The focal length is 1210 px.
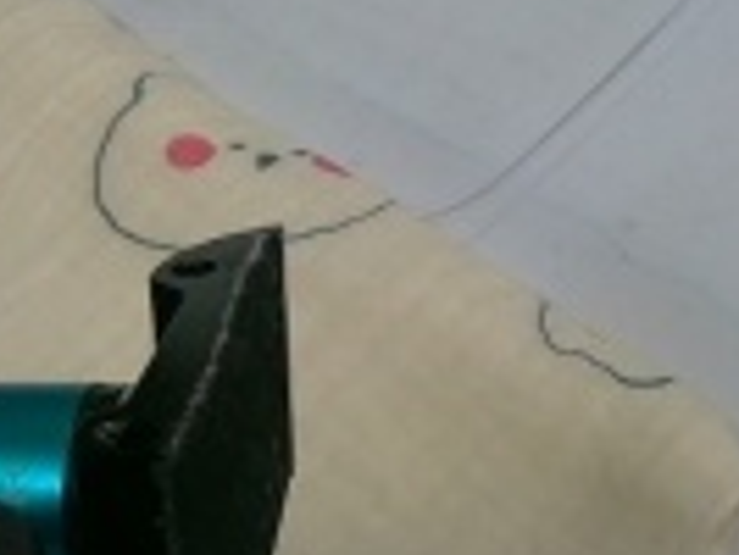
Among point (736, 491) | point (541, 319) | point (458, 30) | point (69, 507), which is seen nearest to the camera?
point (69, 507)

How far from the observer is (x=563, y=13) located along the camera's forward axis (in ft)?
0.700

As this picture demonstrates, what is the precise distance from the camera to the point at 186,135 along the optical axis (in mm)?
193

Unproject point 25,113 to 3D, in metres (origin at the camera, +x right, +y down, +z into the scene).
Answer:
(-0.058, -0.028, 0.206)

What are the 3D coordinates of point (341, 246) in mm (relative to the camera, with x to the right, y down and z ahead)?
(-4, -4, 174)

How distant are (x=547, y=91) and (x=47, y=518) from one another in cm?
14.6

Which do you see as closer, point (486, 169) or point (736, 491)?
point (736, 491)

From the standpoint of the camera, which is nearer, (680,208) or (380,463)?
(380,463)

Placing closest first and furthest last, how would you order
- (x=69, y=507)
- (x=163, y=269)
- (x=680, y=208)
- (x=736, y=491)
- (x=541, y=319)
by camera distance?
(x=69, y=507) < (x=163, y=269) < (x=736, y=491) < (x=541, y=319) < (x=680, y=208)

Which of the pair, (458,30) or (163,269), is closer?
(163,269)

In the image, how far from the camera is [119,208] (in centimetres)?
18.8

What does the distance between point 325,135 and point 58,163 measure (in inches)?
1.80

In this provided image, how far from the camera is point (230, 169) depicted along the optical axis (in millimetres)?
187

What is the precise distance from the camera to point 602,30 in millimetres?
209

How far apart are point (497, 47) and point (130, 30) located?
7.7 centimetres

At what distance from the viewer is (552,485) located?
0.474 ft

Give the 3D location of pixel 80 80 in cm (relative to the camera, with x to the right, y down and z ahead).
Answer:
(-4.8, -3.3, 20.6)

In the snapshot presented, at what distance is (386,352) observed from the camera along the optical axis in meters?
0.162

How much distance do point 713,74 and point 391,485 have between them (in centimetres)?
9.3

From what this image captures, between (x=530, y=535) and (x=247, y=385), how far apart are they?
2.45 inches

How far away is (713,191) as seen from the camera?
7.25 inches

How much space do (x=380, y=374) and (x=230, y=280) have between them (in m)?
0.069

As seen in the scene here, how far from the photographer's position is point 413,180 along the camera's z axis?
0.202 meters
